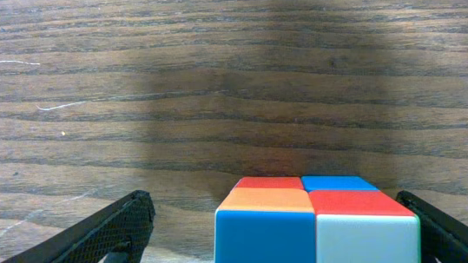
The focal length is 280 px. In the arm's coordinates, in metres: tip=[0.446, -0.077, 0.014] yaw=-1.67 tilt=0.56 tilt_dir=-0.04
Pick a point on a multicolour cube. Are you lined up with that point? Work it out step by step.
Multicolour cube: at (313, 219)
Going straight down, the gripper lands at: (263, 207)
Offset right in the picture ~ 0.014 m
Offset up in the picture ~ 0.004 m
Picture right, in the arm's axes = (cos(yaw), sin(yaw)) = (cos(-1.67), sin(-1.67)) = (-0.099, -0.995)
Picture up, in the arm's axes = (-sin(yaw), cos(yaw)) = (0.995, -0.099)
Move = offset right * picture right + offset up * picture up = 0.014 * (-0.099, -0.995) + 0.004 * (0.995, -0.099) = (0.003, -0.014) m
Target = tip + move = (0.446, -0.077) + (0.003, -0.014) = (0.449, -0.091) m
Length of the move = sqrt(0.003**2 + (-0.014)**2) = 0.014 m
Lined up (within 0.02 m)? 0.014 < 0.02, so yes
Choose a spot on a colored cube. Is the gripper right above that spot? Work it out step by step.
Colored cube: at (367, 227)
Going straight down, the gripper lands at: (263, 207)
Offset right in the picture ~ 0.026 m
Offset up in the picture ~ 0.003 m
Picture right, in the arm's axes = (cos(yaw), sin(yaw)) = (cos(-1.67), sin(-1.67)) = (-0.099, -0.995)
Picture up, in the arm's axes = (-sin(yaw), cos(yaw)) = (0.995, -0.099)
Move = offset right * picture right + offset up * picture up = 0.026 * (-0.099, -0.995) + 0.003 * (0.995, -0.099) = (0.000, -0.026) m
Target = tip + move = (0.446, -0.077) + (0.000, -0.026) = (0.446, -0.103) m
Length of the move = sqrt(0.000**2 + (-0.026)**2) = 0.026 m
Lined up (within 0.02 m)? 0.026 >= 0.02, so no
